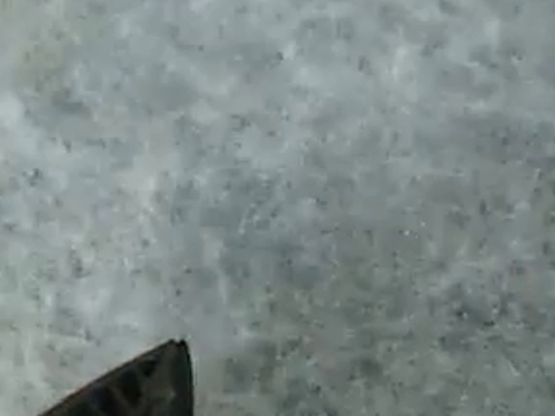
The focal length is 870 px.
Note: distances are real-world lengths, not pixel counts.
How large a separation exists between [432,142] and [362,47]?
0.062 ft

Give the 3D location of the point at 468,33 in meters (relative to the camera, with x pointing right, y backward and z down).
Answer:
(0.030, -0.141, -0.028)

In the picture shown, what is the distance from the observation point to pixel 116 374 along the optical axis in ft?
0.381

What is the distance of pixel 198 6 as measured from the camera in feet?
0.440

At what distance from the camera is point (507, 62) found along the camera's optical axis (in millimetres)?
143

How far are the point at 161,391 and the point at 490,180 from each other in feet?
0.214

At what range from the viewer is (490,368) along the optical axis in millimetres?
149

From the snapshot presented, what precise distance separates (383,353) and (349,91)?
43 mm

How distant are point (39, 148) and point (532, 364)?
8.9 cm

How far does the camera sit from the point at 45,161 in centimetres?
13.3

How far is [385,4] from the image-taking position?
13.9cm

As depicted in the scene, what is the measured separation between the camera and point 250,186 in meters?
0.138

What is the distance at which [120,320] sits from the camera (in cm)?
13.8

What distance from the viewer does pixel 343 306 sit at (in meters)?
0.143

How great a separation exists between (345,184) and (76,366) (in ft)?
0.170

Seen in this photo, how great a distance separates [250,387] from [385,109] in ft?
0.165

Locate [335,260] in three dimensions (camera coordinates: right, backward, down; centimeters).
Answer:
(0.9, -14.2, 0.9)

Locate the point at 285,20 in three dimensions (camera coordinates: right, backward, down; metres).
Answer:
(0.001, -0.136, -0.029)
